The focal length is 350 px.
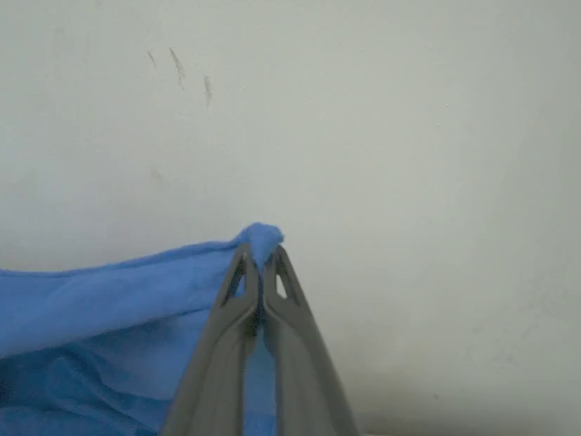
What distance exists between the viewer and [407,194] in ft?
0.759

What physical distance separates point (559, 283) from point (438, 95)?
7.43 inches

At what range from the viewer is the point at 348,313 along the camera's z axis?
0.294m

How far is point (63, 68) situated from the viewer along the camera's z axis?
18.1 cm

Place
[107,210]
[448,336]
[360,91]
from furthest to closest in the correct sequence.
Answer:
1. [448,336]
2. [107,210]
3. [360,91]

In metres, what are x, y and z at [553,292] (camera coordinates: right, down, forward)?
(0.205, 0.058, 0.282)

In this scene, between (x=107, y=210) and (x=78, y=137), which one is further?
(x=107, y=210)

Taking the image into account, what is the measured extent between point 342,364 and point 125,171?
256mm

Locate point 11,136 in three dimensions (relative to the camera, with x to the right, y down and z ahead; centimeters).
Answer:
(-17.6, -5.2, 20.1)

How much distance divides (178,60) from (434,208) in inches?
7.22

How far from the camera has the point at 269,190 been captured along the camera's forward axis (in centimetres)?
22.7

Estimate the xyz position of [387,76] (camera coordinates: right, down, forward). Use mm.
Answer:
(52, -77, 190)

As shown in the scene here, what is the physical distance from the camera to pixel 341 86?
192 mm

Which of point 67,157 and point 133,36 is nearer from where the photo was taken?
point 133,36

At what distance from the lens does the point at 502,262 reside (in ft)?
0.868

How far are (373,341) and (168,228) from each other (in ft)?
0.664

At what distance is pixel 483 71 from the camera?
190mm

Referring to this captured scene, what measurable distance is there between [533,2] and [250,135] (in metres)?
0.159

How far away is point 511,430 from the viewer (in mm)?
400

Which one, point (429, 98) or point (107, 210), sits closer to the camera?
point (429, 98)

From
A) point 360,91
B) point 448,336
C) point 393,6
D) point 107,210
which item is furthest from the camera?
point 448,336

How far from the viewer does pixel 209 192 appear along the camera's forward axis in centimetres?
22.7

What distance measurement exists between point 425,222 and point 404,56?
0.111 metres
